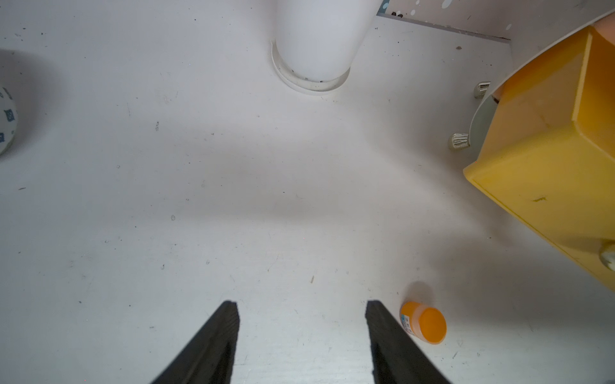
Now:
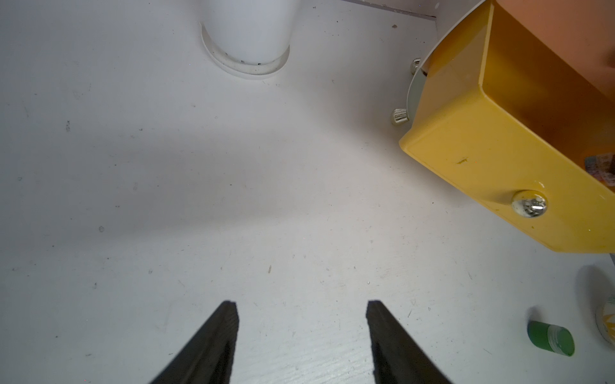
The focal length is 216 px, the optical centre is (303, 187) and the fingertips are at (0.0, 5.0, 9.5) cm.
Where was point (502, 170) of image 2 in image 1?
[591, 216]
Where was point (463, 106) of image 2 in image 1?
[551, 142]
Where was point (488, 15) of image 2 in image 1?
[585, 44]
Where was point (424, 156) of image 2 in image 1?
[492, 189]
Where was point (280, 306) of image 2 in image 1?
[319, 317]
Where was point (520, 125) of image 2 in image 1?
out of view
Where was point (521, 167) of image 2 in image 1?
[612, 216]
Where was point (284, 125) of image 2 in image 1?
[338, 140]
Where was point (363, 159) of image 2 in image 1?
[415, 182]
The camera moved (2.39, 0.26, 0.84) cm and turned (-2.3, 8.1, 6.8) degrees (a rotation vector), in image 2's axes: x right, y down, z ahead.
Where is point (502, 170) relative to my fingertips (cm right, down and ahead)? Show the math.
Same point in image 1: (591, 216)
Lens distortion: small
With the camera's turn undone = (591, 216) rotated by (2.3, -8.1, -6.8) degrees = (520, 176)
Parallax in x = 520 − 502 = 18 px
Pixels from centre = 520 − 303 = 217 px
Depth = (focal length × move right − pixels from centre × move ahead) ÷ parallax = (216 × 2.39 − 217 × 0.84) ÷ 18 = (516.24 − 182.28) ÷ 18 = 333.96 ÷ 18 = 18.6 cm
Right of the camera ≈ 17.2 cm
Down from the camera ≈ -1.3 cm
Offset = (right, down, depth) − fingertips = (17.2, -1.3, 18.6) − (0.0, 5.0, 9.5) = (17.2, -6.3, 9.1) cm
Would closing now pinch that exact spot? no
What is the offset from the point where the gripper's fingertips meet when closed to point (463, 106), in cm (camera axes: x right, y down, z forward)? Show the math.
Same point in image 1: (551, 142)
Lens distortion: small
With the camera's turn undone = (551, 142) rotated by (2.3, -8.1, -6.8) degrees = (486, 115)
Parallax in x = 486 − 463 = 23 px
Pixels from centre = 486 − 303 = 183 px
Depth = (focal length × move right − pixels from centre × move ahead) ÷ parallax = (216 × 2.39 − 183 × 0.84) ÷ 23 = (516.24 − 153.72) ÷ 23 = 362.52 ÷ 23 = 15.8 cm
Right of the camera ≈ 11.8 cm
Down from the camera ≈ -5.5 cm
Offset = (right, down, depth) − fingertips = (11.8, -5.5, 15.8) − (0.0, 5.0, 9.5) = (11.8, -10.5, 6.3) cm
Would closing now pinch that exact spot? no
